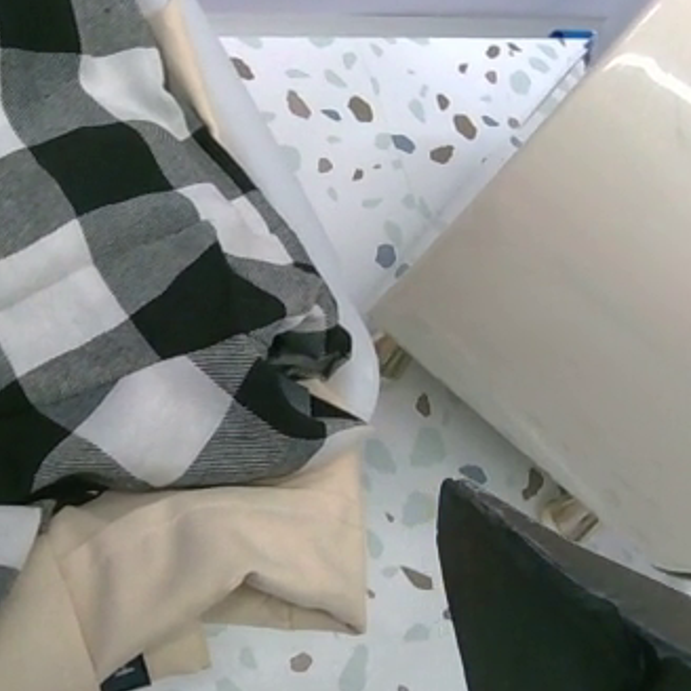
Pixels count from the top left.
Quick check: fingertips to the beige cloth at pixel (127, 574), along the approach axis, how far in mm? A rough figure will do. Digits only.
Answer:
26
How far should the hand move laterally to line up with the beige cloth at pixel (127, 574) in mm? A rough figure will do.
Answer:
23 left
